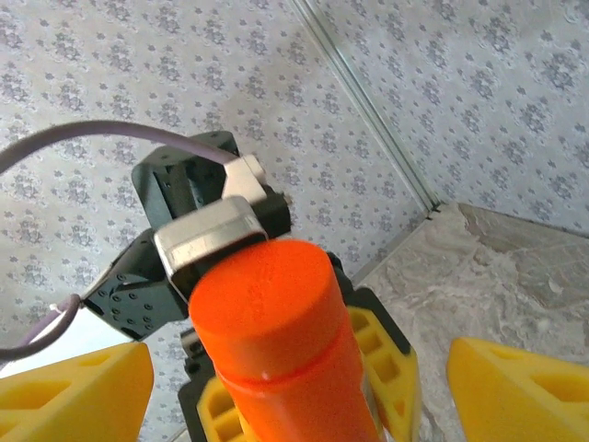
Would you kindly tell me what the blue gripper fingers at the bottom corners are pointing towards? The gripper fingers at the bottom corners are actually yellow, not blue, and they sit on either side of the capped object.
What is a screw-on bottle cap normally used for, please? Sealing a bottle closed.
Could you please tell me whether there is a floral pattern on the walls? Yes, there is.
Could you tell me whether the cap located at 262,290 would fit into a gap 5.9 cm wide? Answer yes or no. Yes
